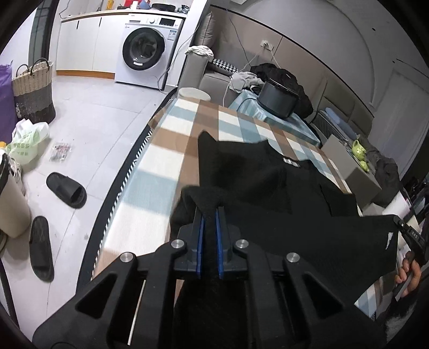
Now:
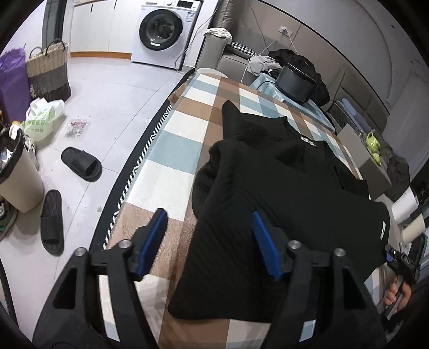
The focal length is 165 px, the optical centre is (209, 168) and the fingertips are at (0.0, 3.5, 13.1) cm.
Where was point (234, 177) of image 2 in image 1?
[206, 223]
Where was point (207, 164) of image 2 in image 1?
[181, 206]
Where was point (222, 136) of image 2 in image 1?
[198, 170]
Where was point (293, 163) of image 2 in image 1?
[274, 190]
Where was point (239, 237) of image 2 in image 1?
[212, 279]
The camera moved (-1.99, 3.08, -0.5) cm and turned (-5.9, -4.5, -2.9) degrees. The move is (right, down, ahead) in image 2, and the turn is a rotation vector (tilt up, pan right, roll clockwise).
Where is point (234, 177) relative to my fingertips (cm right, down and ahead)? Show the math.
Match in image 1: (206, 223)
Lens distortion: small
Without the rotation = (206, 223) rotated by (5.9, 4.5, 2.9) degrees = (217, 205)
Shift in y = 205 − 177 = 28 px
Pixels from centre = 205 − 168 = 37 px
Depth = (focal length × move down − pixels from centre × move ahead) / shift = (165 × 3.08 − 37 × (-0.5)) / 28 = (508.2 − (-18.5)) / 28 = 526.7 / 28 = 18.8 cm
Right of the camera = (x − centre x) × depth / focal length = (234 − 209) × 18.8 / 165 = 2.8 cm
Down from the camera = (y − centre y) × depth / focal length = (177 − 168) × 18.8 / 165 = 1.0 cm
From the fingertips = (right, down, depth) − fingertips = (2.8, 1.0, 18.8) − (0.0, 3.5, 13.1) = (2.8, -2.5, 5.7) cm
Between the fingers? no
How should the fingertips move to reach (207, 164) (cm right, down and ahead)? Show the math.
Match in image 1: (181, 206)
Lens distortion: small
Without the rotation = (181, 206) rotated by (5.9, 4.5, 2.9) degrees = (193, 187)
Shift in y = 187 − 164 = 23 px
Pixels from centre = 187 − 168 = 19 px
Depth = (focal length × move down − pixels from centre × move ahead) / shift = (165 × 3.08 − 19 × (-0.5)) / 23 = (508.2 − (-9.5)) / 23 = 517.7 / 23 = 22.5 cm
Right of the camera = (x − centre x) × depth / focal length = (207 − 209) × 22.5 / 165 = -0.3 cm
Down from the camera = (y − centre y) × depth / focal length = (164 − 168) × 22.5 / 165 = -0.5 cm
From the fingertips = (right, down, depth) − fingertips = (-0.3, -0.5, 22.5) − (0.0, 3.5, 13.1) = (-0.3, -4.0, 9.4) cm
Between the fingers? no
